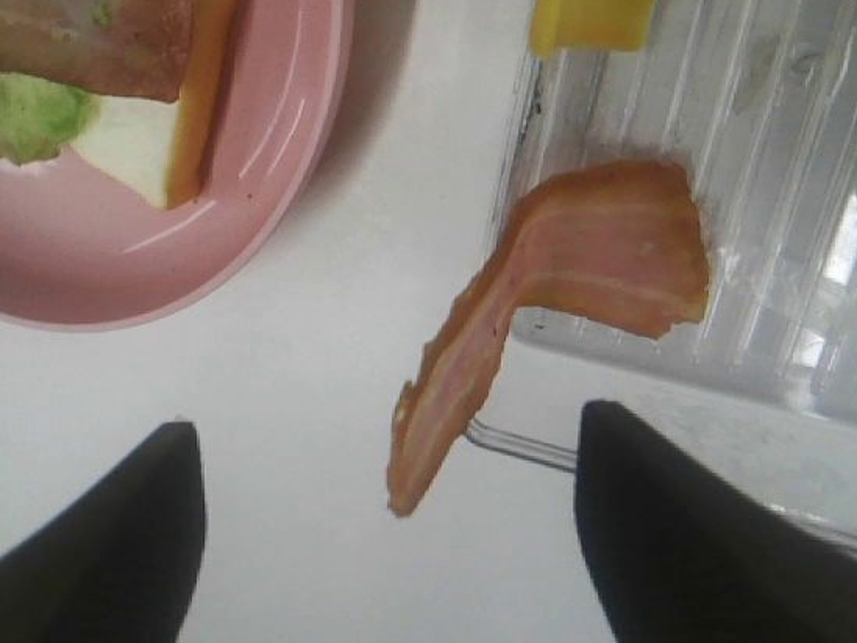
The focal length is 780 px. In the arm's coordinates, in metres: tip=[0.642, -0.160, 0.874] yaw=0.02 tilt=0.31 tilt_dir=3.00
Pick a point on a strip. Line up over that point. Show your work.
Strip: at (601, 245)
Where the gripper would land: (428, 370)
Offset right in the image ≈ 0.031 m
Offset up in the image ≈ 0.006 m
Image right, in the arm's axes = (cos(yaw), sin(yaw)) = (cos(0.02), sin(0.02)) = (1.000, 0.020)
Image up, in the arm's axes = (-sin(yaw), cos(yaw)) = (-0.020, 1.000)
Move = offset right * image right + offset up * image up = 0.031 * (1.000, 0.020) + 0.006 * (-0.020, 1.000) = (0.031, 0.007) m
Target = tip + move = (0.642, -0.160) + (0.031, 0.007) = (0.673, -0.153) m
Length of the move = sqrt(0.031^2 + 0.007^2) = 0.032 m
Lined up before moving (within 0.02 m)? 0.032 >= 0.02, so no
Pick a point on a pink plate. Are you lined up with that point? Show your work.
Pink plate: at (47, 245)
Where the gripper would land: (428, 370)
Offset right in the image ≈ -0.149 m
Offset up in the image ≈ -0.011 m (measured parallel to the ground, though from here the point appears above the landing spot)
Image right, in the arm's axes = (cos(yaw), sin(yaw)) = (cos(0.02), sin(0.02)) = (1.000, 0.020)
Image up, in the arm's axes = (-sin(yaw), cos(yaw)) = (-0.020, 1.000)
Move = offset right * image right + offset up * image up = -0.149 * (1.000, 0.020) + (-0.011) * (-0.020, 1.000) = (-0.149, -0.014) m
Target = tip + move = (0.642, -0.160) + (-0.149, -0.014) = (0.493, -0.174) m
Length of the move = sqrt((-0.149)^2 + (-0.014)^2) = 0.150 m
Lined up (within 0.02 m)? 0.150 >= 0.02, so no
